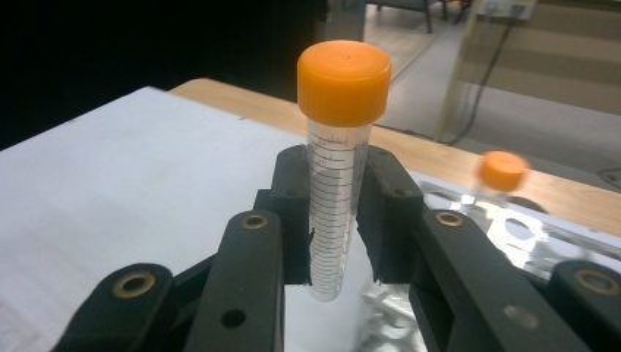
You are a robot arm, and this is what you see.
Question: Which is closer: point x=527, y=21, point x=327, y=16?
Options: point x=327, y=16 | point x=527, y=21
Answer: point x=527, y=21

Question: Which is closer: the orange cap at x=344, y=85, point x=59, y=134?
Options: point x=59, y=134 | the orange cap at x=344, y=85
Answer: the orange cap at x=344, y=85

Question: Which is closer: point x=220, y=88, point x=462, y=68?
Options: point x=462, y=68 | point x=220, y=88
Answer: point x=220, y=88

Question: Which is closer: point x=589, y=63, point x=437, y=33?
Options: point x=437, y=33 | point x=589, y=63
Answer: point x=589, y=63

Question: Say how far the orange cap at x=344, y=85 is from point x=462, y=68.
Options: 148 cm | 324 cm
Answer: 148 cm

